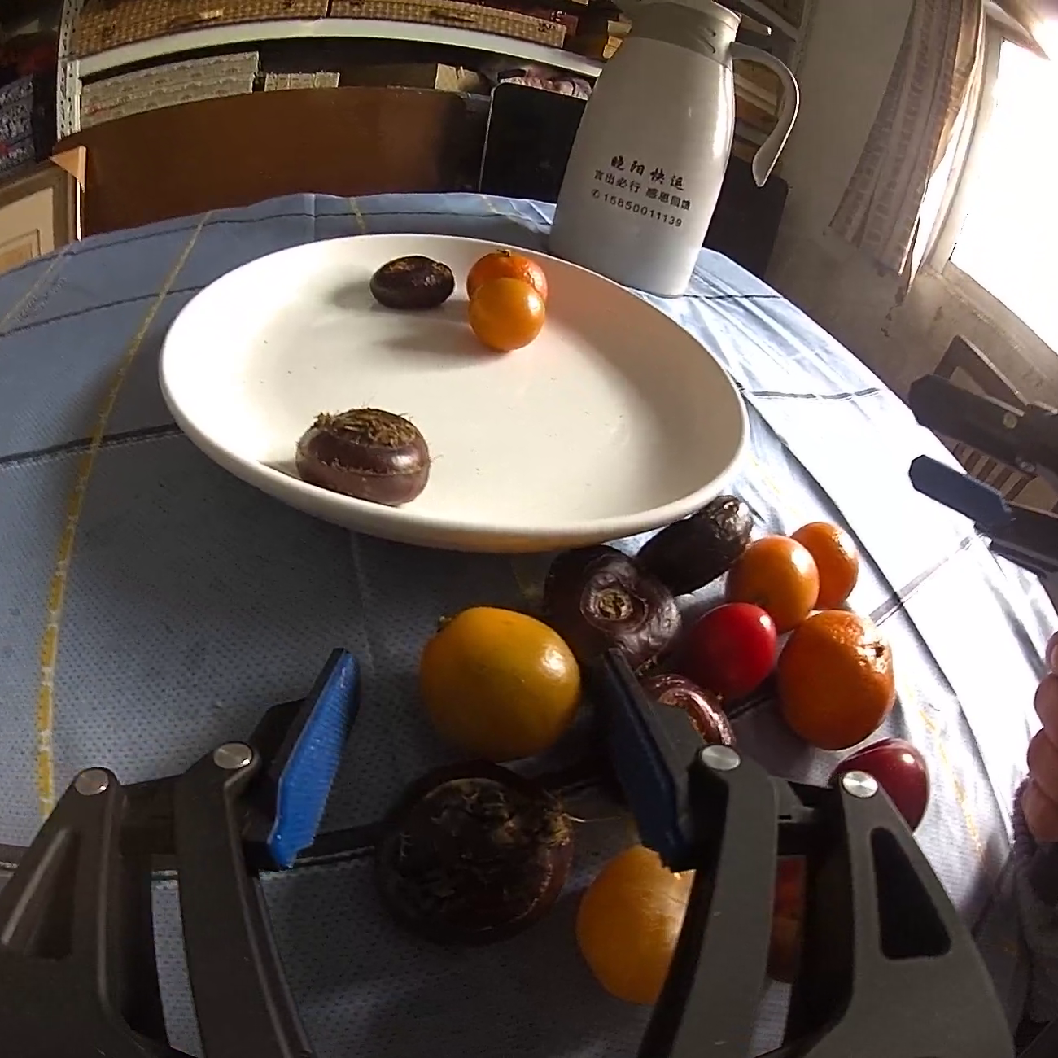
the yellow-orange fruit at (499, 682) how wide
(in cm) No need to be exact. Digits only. 4
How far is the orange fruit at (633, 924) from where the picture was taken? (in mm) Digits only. 73
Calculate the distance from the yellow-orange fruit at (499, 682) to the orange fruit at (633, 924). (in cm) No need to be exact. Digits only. 6
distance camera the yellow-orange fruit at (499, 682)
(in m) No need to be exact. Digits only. 0.10
